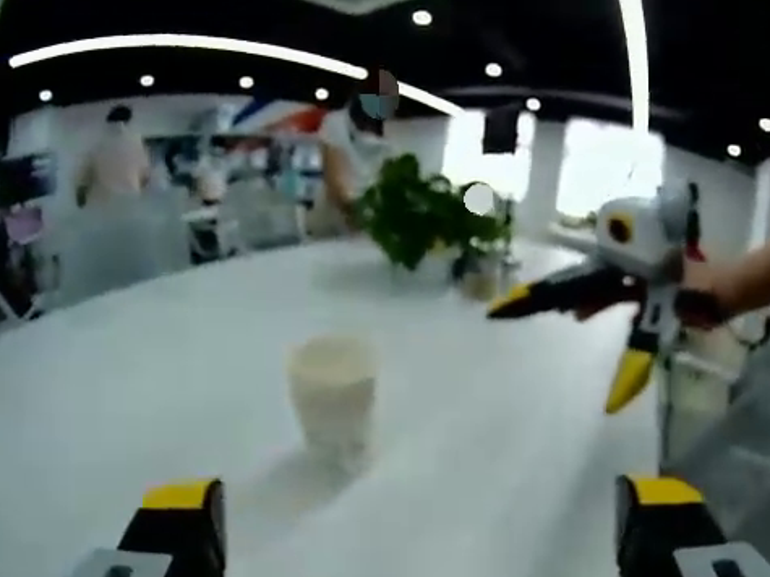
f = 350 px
Please report the distance between the lens and the white paper cup. Reply in plain English.
Maybe 28.1 centimetres.

depth from camera for the potted plant
Reply in plain English.
About 72.4 centimetres.

Determine whether the white paper cup is wider than 4 centimetres. (Y/N)
Y

